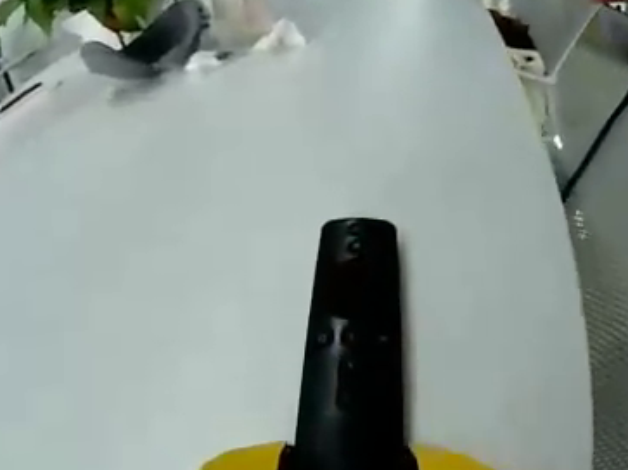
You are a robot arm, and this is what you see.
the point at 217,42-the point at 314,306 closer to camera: The point at 314,306.
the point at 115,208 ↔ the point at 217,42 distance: 13.0in.
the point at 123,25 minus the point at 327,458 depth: 11.9in.
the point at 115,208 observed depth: 9.1in.
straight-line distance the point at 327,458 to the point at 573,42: 43.9in.
